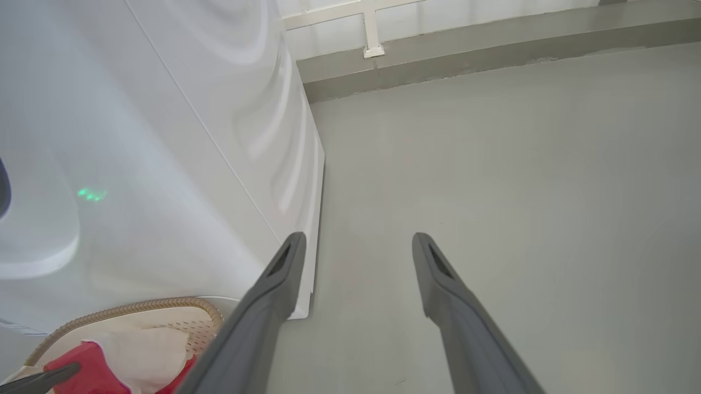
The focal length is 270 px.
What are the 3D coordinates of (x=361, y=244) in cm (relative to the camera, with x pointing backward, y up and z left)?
(-49.5, -9.0, -2.1)

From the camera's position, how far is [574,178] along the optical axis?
19.27 inches

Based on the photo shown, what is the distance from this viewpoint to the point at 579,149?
532 millimetres

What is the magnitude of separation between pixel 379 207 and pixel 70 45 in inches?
18.63

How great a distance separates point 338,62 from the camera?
90.1 centimetres

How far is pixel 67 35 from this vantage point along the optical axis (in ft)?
0.408

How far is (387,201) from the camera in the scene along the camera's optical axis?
0.551 metres

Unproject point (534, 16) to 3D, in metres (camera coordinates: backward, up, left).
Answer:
(-0.858, 0.593, -0.612)

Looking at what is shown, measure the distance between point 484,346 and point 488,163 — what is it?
571 millimetres

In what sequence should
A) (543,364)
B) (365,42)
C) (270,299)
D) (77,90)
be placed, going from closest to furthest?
(270,299) < (77,90) < (543,364) < (365,42)

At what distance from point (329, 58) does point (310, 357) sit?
904 millimetres

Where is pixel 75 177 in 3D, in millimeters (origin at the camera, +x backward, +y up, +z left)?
(-192, 13, 205)

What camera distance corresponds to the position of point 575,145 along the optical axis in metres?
0.542

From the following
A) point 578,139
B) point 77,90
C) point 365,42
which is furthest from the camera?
point 365,42

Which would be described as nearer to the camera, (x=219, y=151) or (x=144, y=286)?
(x=219, y=151)

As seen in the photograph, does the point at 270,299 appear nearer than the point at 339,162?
Yes

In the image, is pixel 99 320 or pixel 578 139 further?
pixel 578 139

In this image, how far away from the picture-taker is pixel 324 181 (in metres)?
0.631

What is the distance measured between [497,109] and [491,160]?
19.4cm

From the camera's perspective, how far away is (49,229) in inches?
10.40

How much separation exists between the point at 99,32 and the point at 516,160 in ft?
2.070

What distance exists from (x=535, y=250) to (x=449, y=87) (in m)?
0.550

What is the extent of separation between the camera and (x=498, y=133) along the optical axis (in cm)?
61.3
